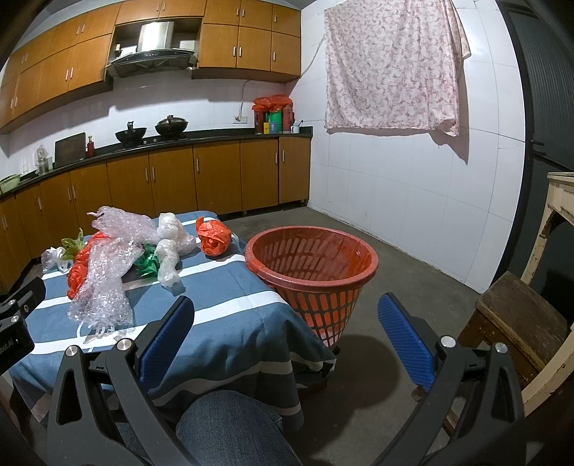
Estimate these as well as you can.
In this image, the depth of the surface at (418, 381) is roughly 5.9 cm.
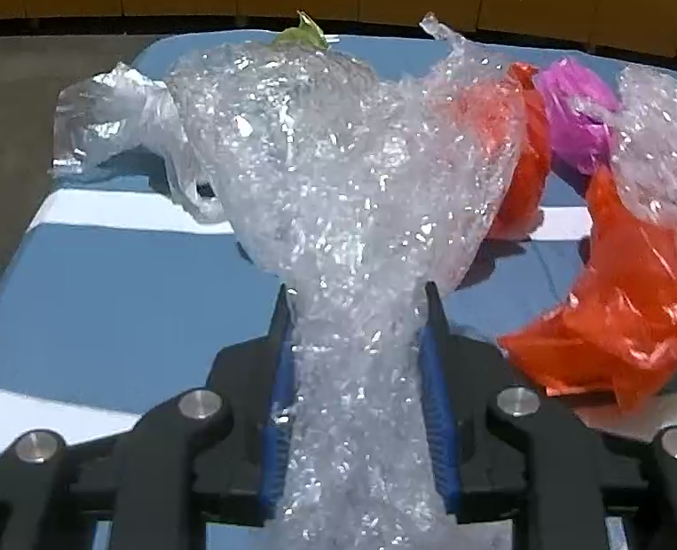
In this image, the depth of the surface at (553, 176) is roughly 31.9 cm.
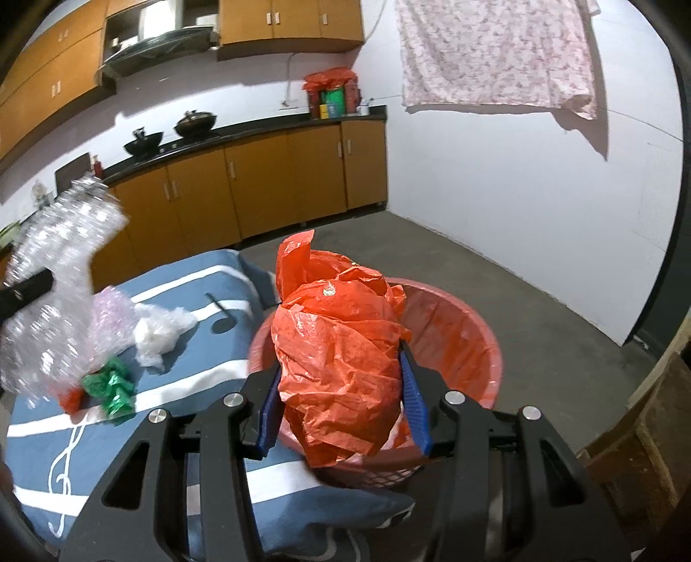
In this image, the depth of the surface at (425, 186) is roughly 162.2 cm.
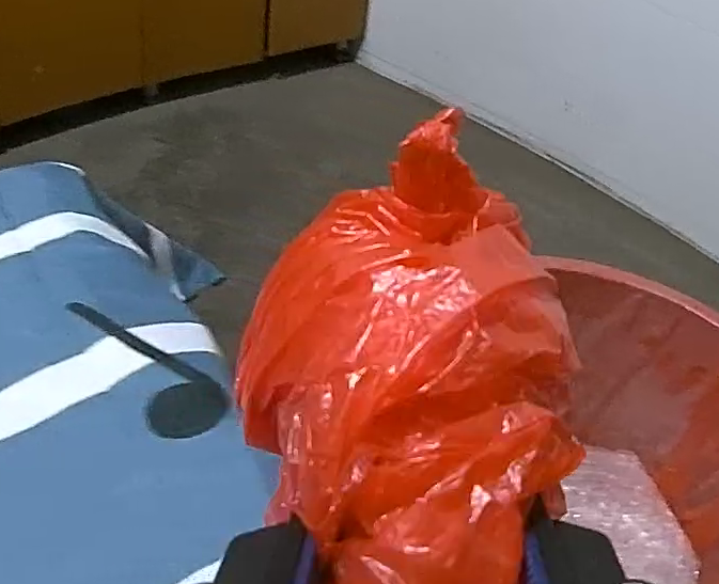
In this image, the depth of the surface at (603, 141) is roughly 147.8 cm.
